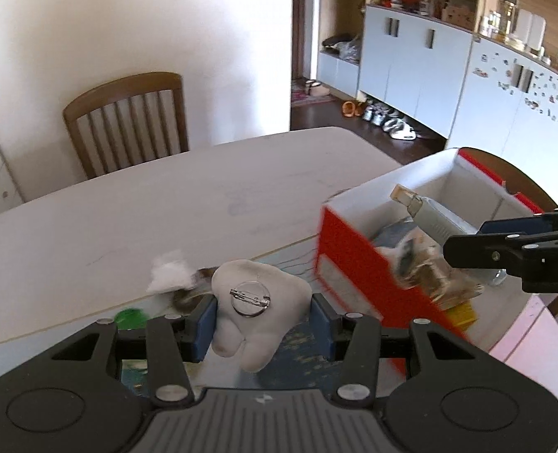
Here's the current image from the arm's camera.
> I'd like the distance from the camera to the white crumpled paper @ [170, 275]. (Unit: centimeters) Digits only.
33.5
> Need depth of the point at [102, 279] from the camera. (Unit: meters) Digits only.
0.354
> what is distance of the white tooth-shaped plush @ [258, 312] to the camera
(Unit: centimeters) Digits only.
13.8
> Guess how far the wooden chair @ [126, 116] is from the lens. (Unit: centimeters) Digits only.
100.0
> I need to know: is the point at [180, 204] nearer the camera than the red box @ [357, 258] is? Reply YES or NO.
NO.
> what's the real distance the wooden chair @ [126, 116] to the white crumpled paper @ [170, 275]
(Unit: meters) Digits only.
0.922
